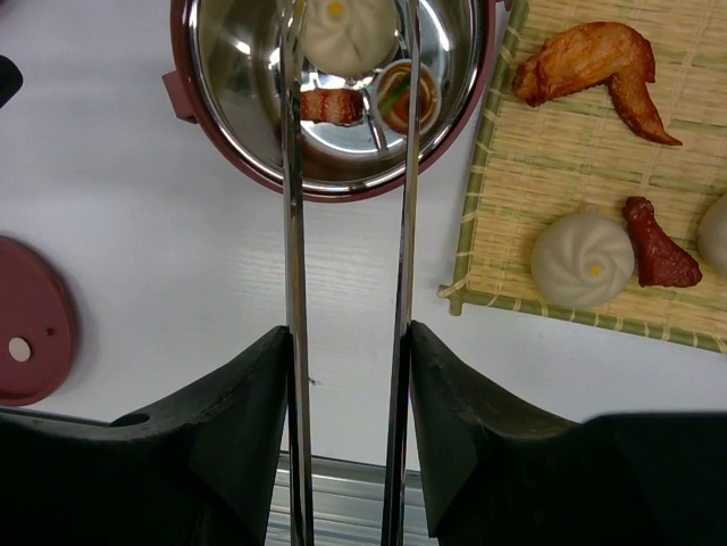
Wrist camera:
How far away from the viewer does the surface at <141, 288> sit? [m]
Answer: 0.353
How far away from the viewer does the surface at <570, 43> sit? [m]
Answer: 0.237
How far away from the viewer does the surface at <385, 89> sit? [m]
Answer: 0.263
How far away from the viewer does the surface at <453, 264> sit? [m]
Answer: 0.313
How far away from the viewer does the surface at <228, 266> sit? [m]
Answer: 0.337
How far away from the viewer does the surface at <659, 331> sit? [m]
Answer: 0.293
